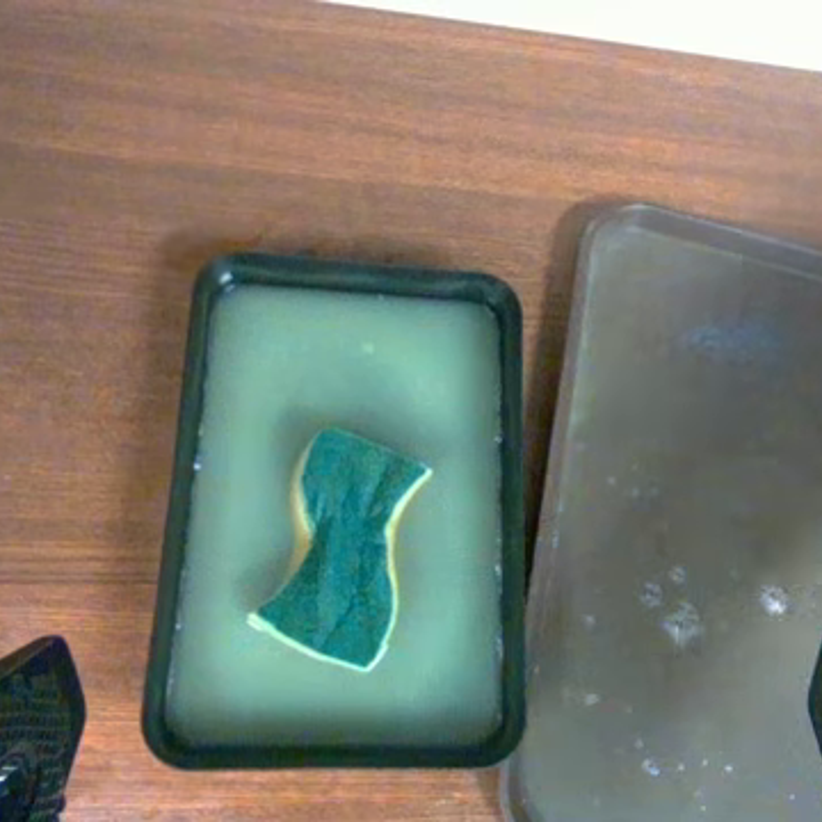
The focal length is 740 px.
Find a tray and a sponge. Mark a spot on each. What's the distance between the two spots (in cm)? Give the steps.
Tray: pixel (770, 457), depth ≈ 48.3 cm
Sponge: pixel (341, 549), depth ≈ 39.4 cm
Difference in the image plane ≈ 27.0 cm
Depth difference = 48.3 − 39.4 = 8.9 cm
Total distance = √(difference in the image plane² + depth difference²) = √(27.0² + 8.9²) = 28.4 cm
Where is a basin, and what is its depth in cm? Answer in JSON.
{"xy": [188, 457], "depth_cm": 40.1}
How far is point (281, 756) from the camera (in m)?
0.366
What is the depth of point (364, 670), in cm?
38.0
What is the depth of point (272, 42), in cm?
51.9
